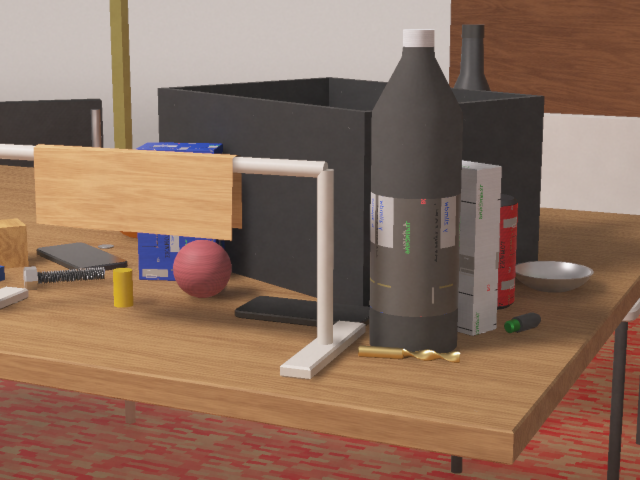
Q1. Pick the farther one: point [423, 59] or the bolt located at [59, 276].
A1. The bolt located at [59, 276].

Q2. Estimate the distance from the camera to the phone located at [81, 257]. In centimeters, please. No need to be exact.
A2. 154 centimeters.

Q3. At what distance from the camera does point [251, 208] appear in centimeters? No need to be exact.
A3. 145 centimeters.

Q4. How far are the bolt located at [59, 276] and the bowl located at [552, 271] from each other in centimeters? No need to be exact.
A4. 59 centimeters.

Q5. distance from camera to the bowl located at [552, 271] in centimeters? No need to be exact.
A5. 146 centimeters.

